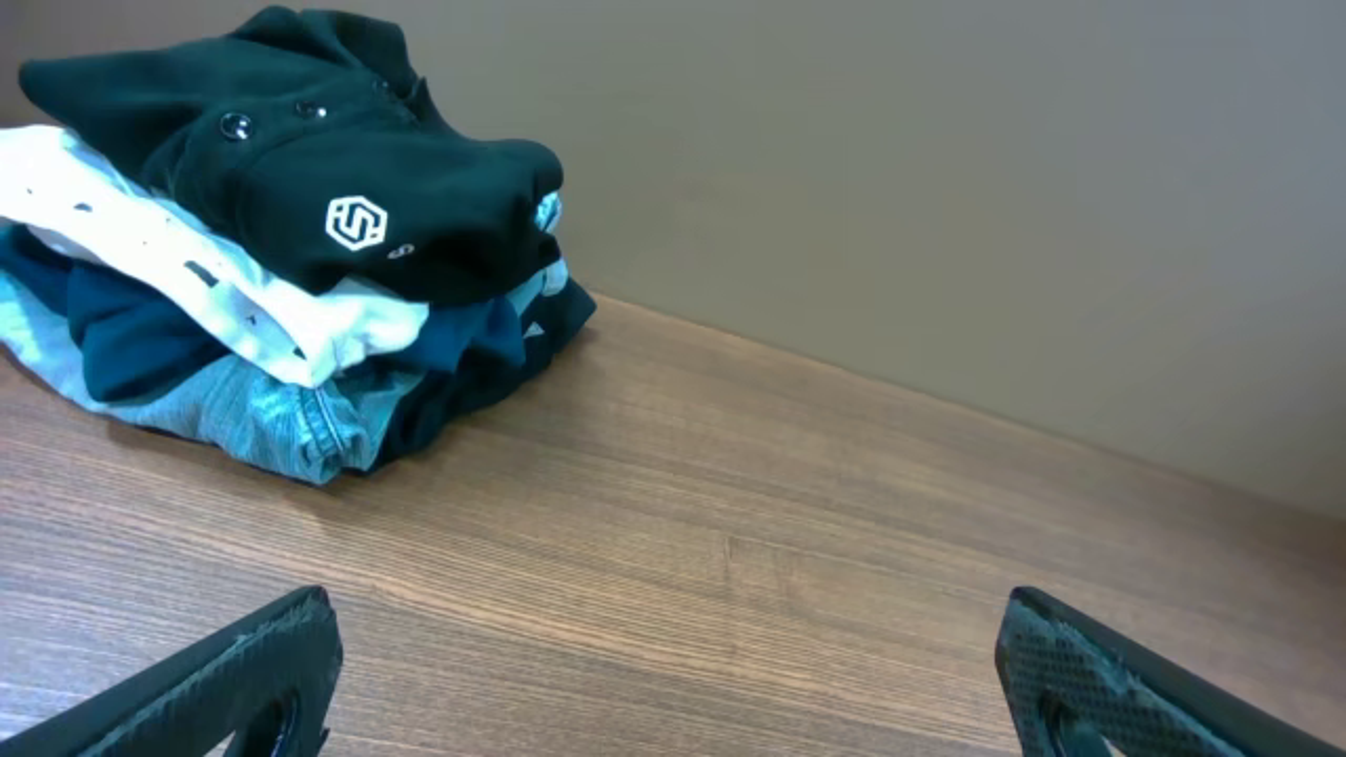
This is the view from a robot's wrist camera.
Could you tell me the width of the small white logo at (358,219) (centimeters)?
Maybe 2.2 centimeters.
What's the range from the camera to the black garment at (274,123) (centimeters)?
It's 27.6 centimeters away.
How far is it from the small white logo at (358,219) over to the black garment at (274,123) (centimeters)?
Close to 5.6 centimeters.
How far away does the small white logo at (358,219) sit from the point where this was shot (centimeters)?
Roughly 27.0 centimeters from the viewpoint.
